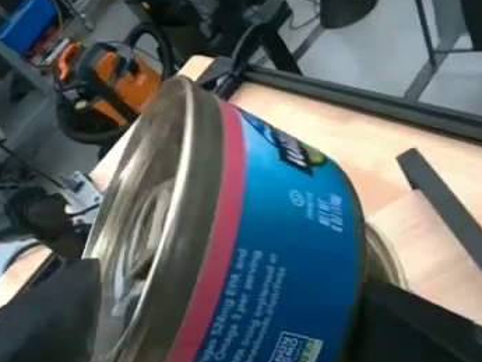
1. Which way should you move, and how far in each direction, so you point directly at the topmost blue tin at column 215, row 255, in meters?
0.004 m to the left, 0.019 m up
